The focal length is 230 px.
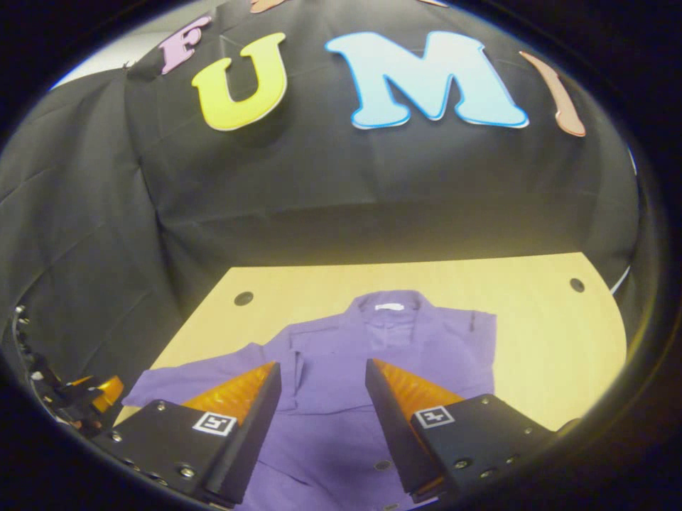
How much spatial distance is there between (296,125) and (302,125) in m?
0.015

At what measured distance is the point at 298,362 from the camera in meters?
0.311

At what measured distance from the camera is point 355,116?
1.266 ft

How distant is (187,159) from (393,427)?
0.753 meters

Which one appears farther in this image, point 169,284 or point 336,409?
point 169,284

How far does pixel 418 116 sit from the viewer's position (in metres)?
0.355

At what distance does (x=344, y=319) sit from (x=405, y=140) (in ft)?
1.369

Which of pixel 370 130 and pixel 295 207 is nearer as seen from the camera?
pixel 370 130

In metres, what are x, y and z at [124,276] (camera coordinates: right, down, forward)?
(-0.835, 0.087, 0.587)

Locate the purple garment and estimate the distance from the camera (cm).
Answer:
(352, 355), 32.0 cm

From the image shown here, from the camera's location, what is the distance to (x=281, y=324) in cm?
43.7

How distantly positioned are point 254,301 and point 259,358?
8.31 inches

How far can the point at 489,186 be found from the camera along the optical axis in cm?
40.2

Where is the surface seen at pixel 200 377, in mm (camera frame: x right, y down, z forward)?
(-233, 237, 282)

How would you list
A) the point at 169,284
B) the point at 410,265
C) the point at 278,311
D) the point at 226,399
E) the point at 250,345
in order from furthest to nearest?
the point at 169,284, the point at 410,265, the point at 278,311, the point at 250,345, the point at 226,399

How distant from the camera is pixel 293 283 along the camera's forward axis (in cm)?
56.4

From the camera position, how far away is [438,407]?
70 millimetres

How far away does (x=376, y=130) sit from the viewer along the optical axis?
397mm
